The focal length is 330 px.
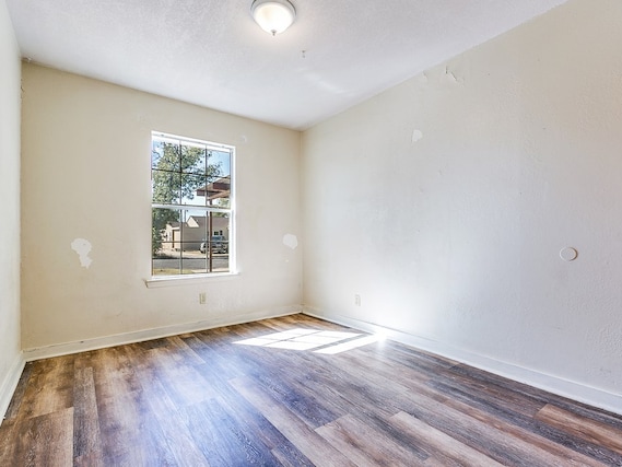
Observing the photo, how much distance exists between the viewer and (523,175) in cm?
230

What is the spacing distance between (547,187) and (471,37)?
4.06 feet

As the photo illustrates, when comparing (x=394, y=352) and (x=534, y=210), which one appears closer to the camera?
(x=534, y=210)

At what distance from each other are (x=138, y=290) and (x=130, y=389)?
1259 millimetres

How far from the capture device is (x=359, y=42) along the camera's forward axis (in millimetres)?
2465

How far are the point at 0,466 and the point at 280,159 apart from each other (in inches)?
143

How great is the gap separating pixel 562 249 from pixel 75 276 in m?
3.84

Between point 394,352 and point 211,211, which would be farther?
point 211,211

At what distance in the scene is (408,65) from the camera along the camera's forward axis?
9.21ft

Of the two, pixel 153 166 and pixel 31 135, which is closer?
pixel 31 135

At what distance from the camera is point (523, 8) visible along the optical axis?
83.3 inches

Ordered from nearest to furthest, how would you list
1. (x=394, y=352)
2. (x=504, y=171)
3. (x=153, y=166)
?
1. (x=504, y=171)
2. (x=394, y=352)
3. (x=153, y=166)

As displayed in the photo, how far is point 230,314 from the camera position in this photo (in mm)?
3871

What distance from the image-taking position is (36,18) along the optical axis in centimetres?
223

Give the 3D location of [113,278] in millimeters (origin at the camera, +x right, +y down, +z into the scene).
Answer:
(-1880, 427, 3144)

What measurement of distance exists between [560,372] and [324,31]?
2815mm

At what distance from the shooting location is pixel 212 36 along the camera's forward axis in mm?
2406

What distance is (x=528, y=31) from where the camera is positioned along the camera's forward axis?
226cm

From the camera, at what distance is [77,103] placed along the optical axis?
9.77ft

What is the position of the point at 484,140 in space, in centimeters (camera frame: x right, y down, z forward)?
(134, -72, 252)

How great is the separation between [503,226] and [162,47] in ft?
9.55

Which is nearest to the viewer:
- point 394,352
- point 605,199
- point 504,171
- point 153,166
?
point 605,199

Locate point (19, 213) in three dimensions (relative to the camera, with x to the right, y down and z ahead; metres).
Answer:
(-2.33, -0.16, 2.65)
